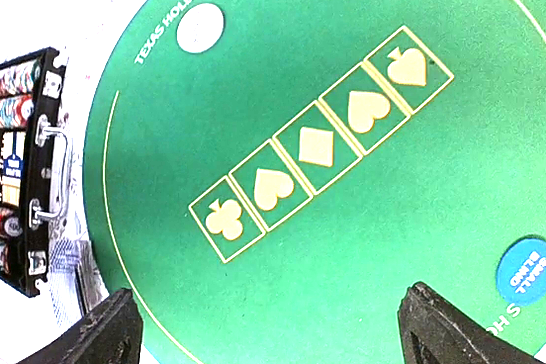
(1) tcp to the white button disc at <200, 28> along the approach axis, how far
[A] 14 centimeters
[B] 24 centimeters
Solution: [B]
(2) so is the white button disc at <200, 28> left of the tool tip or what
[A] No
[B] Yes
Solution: [B]
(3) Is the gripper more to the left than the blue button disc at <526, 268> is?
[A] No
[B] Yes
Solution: [B]
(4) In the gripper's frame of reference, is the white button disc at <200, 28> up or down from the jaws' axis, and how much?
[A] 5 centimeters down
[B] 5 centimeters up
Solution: [B]
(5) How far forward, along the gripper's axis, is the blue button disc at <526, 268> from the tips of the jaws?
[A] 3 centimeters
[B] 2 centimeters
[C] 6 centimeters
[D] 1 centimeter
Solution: [C]
